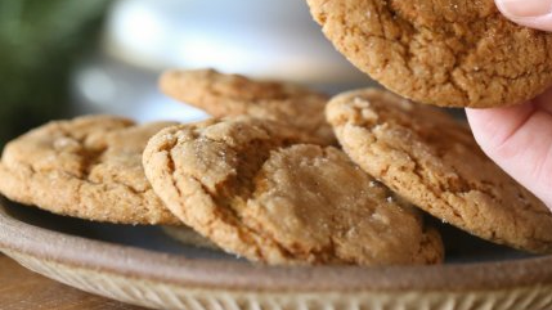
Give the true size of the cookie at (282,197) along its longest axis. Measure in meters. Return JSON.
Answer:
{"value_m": 0.072}
